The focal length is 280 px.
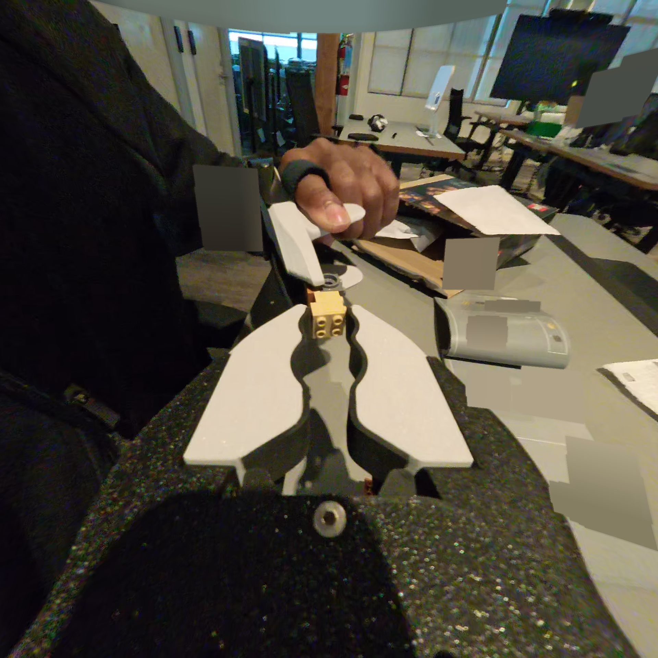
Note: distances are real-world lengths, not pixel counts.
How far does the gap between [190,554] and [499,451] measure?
0.220 feet

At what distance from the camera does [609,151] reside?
7.983 feet

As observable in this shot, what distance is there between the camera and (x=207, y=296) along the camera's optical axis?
1613 millimetres

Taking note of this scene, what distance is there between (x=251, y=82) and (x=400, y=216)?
1536 millimetres

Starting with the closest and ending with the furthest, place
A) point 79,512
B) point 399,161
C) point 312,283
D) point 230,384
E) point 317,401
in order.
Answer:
1. point 230,384
2. point 312,283
3. point 79,512
4. point 317,401
5. point 399,161

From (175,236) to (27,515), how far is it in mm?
188

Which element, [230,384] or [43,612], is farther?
[230,384]

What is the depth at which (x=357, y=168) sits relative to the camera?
196 millimetres

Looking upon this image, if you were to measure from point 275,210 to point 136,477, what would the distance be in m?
0.139

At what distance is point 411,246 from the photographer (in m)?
0.535

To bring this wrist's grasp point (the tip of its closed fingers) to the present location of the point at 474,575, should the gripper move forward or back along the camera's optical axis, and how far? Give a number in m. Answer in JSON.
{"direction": "back", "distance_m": 0.100}

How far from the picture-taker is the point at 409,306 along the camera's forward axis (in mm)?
398

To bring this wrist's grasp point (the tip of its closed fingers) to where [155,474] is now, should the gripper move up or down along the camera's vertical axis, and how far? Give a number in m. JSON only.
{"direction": "down", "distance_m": 0.041}

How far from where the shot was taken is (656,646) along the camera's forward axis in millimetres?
166

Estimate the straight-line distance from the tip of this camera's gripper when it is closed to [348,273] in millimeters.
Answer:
71

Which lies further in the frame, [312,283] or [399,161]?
[399,161]

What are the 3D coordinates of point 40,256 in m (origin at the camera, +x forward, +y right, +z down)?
(0.161, -0.168, -0.042)

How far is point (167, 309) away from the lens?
25.9cm

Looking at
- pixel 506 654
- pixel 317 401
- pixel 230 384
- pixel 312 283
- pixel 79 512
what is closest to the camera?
pixel 506 654

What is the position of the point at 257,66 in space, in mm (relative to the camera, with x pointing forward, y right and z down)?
(1409, -363, -1341)

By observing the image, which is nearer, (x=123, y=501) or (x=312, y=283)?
(x=123, y=501)

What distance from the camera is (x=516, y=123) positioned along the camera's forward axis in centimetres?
340.3

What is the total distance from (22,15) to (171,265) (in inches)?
6.46

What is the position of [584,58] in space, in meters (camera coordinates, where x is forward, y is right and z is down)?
(3.918, 3.631, -3.835)

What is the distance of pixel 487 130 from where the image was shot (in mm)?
4294

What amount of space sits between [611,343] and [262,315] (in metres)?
0.467

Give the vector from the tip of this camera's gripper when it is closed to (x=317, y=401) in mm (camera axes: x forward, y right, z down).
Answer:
(128, -11, 81)
